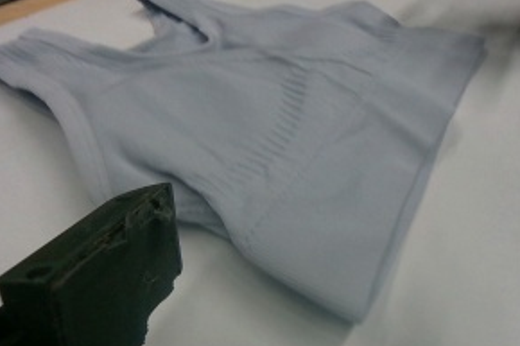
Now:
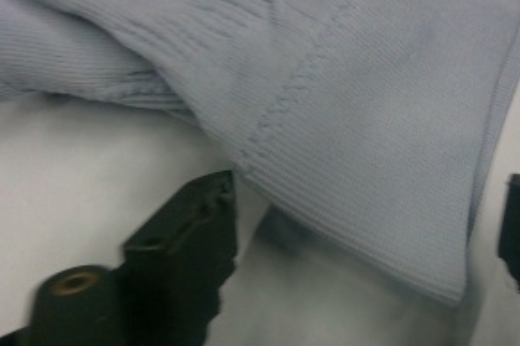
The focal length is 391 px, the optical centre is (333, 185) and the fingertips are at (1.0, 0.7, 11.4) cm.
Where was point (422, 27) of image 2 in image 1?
[351, 179]
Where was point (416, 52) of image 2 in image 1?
[348, 192]
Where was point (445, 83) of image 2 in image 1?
[366, 208]
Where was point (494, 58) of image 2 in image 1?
[399, 196]
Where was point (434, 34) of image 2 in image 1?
[359, 183]
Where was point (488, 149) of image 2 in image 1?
[394, 247]
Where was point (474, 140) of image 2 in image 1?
[383, 239]
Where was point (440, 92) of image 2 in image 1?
[365, 217]
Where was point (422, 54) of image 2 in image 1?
[351, 193]
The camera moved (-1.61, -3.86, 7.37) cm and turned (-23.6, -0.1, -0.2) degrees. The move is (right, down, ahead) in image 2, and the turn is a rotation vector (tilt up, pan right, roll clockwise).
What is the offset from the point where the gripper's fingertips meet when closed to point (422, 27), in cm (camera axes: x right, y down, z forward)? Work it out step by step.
In image 1: (351, 179)
Lens distortion: small
Without the rotation = (351, 179) rotated by (23.6, 0.1, 0.2) degrees = (354, 7)
Shift in x = 354 - 422 = -68 px
Pixels from centre = 354 - 333 = 21 px
Depth = (focal length * move right - pixels from centre * move ahead) / shift = (391 * (-1.61) - 21 * 7.37) / (-68) = (-629.51 - 154.77) / (-68) = -784.28 / (-68) = 11.5 cm
Right of the camera = (x - centre x) * depth / focal length = (422 - 333) * 11.5 / 391 = 2.6 cm
Down from the camera = (y - centre y) * depth / focal length = (27 - 185) * 11.5 / 391 = -4.6 cm
From the fingertips = (right, down, depth) - fingertips = (2.6, -4.6, 11.5) - (1.0, 0.7, 11.4) = (1.6, -5.3, 0.1) cm
Would the fingertips close on that exact spot? no
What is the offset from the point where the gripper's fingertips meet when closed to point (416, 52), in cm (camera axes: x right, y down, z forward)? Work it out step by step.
In image 1: (348, 192)
Lens distortion: small
Without the rotation = (348, 192) rotated by (23.6, 0.1, 0.2) degrees = (350, 23)
Shift in x = 350 - 416 = -66 px
Pixels from centre = 350 - 333 = 17 px
Depth = (focal length * move right - pixels from centre * move ahead) / shift = (391 * (-1.61) - 17 * 7.37) / (-66) = (-629.51 - 125.29) / (-66) = -754.8 / (-66) = 11.4 cm
Right of the camera = (x - centre x) * depth / focal length = (416 - 333) * 11.4 / 391 = 2.4 cm
Down from the camera = (y - centre y) * depth / focal length = (52 - 185) * 11.4 / 391 = -3.9 cm
From the fingertips = (right, down, depth) - fingertips = (2.4, -3.9, 11.4) - (1.0, 0.7, 11.4) = (1.4, -4.6, 0.0) cm
Would the fingertips close on that exact spot? no
